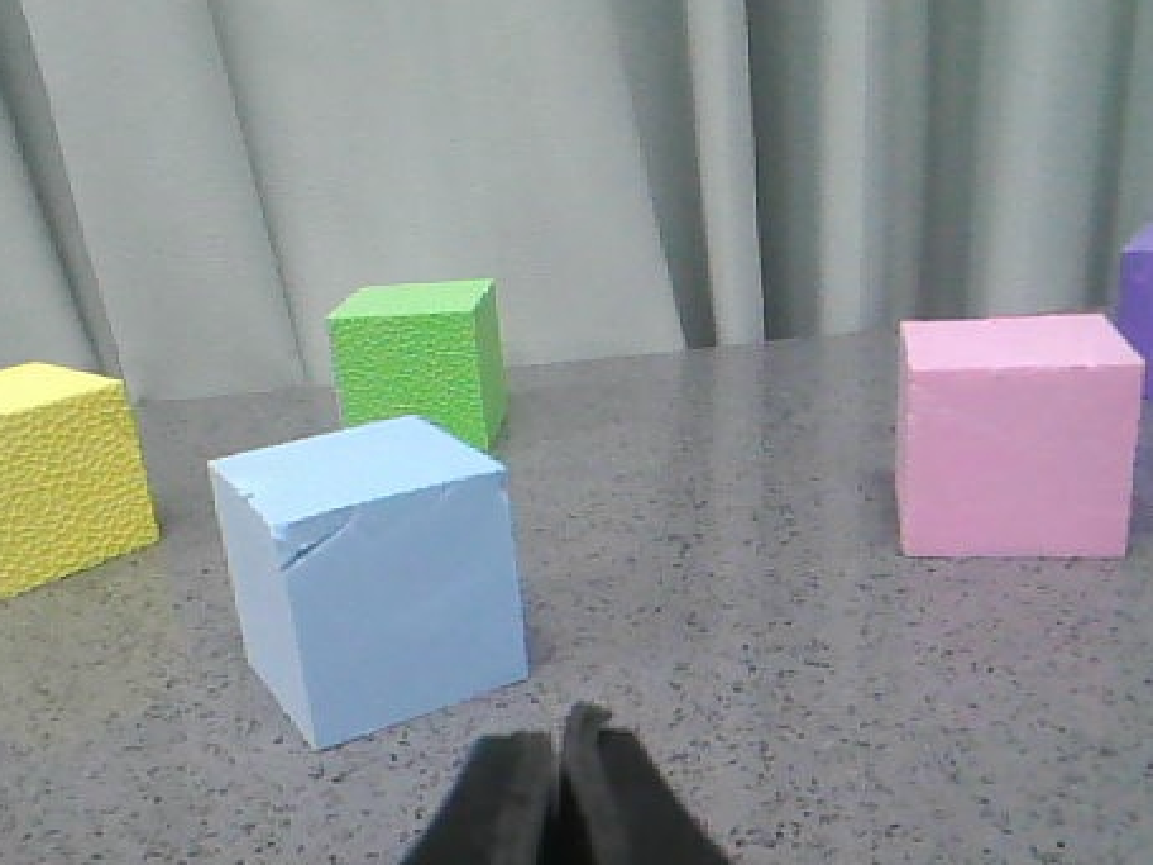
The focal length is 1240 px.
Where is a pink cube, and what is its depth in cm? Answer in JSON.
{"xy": [1020, 405], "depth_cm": 35.4}
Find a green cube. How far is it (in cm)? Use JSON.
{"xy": [413, 342], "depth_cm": 49.5}
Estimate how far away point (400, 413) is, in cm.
50.7
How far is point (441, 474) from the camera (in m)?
0.30
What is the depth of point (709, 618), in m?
0.35
